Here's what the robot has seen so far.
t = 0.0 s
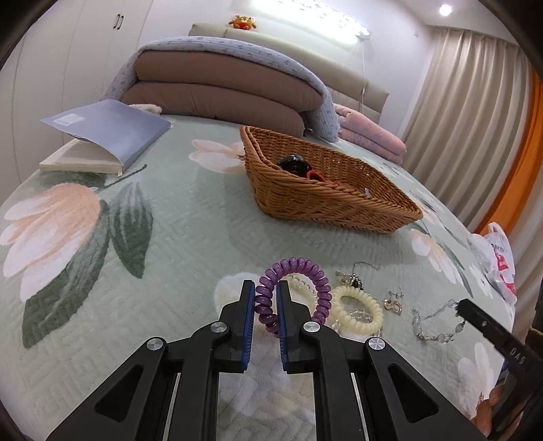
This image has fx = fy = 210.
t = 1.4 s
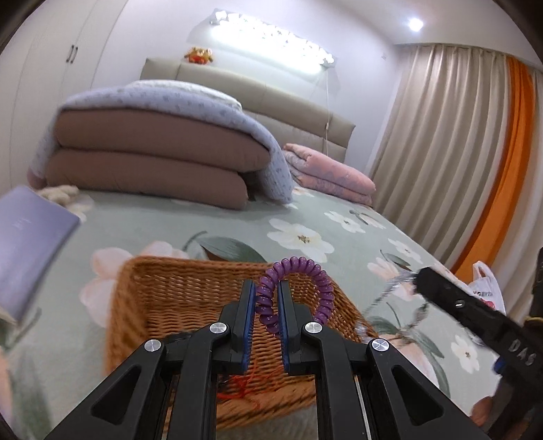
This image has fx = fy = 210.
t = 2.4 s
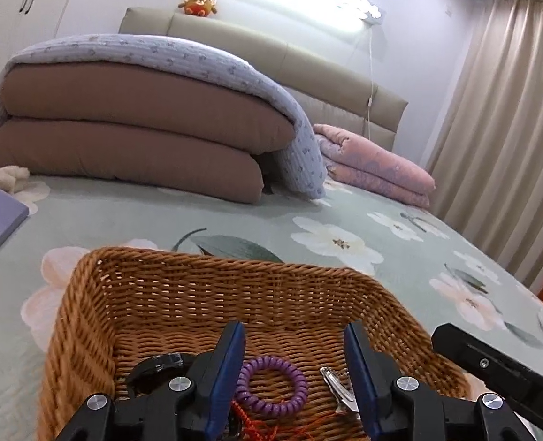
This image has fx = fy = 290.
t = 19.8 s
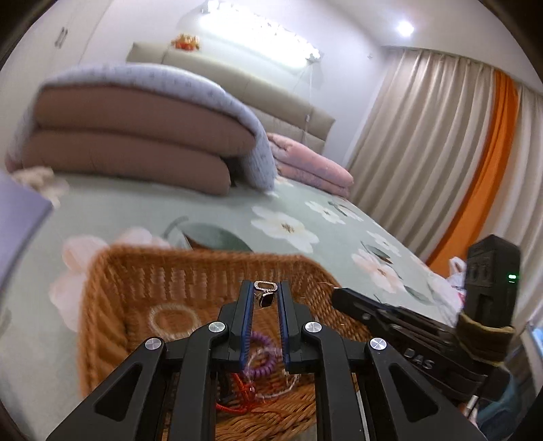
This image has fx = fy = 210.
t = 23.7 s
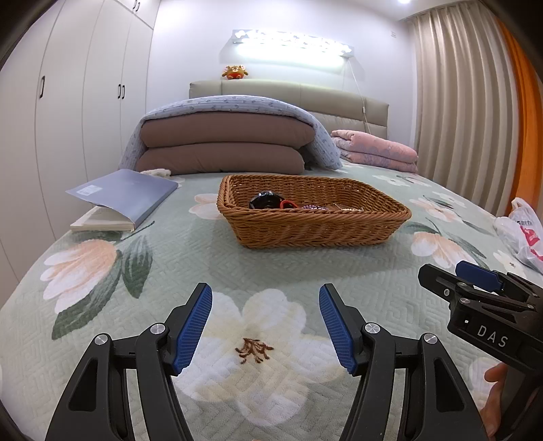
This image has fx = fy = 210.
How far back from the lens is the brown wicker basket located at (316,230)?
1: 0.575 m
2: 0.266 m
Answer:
2
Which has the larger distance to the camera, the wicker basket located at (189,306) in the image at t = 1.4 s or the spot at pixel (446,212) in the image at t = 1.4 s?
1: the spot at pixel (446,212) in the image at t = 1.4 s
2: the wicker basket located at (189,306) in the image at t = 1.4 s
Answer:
1
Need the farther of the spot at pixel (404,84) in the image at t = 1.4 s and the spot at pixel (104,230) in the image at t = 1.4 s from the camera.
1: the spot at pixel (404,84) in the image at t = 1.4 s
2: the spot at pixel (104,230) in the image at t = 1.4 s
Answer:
1
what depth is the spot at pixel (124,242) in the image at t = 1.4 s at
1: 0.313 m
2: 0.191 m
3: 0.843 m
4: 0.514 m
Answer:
1
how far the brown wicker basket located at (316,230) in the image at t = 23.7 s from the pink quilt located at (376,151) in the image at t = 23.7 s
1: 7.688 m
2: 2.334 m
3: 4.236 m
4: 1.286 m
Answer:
4
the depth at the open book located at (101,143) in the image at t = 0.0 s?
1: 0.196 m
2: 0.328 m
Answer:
1
